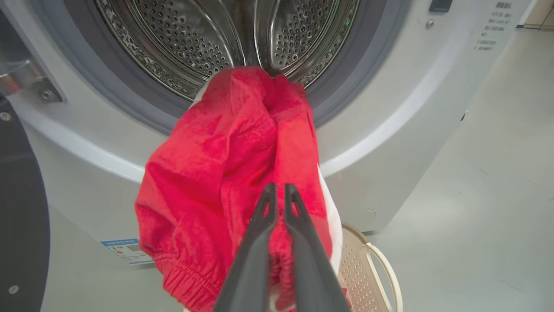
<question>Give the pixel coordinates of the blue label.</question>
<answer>(125, 249)</answer>
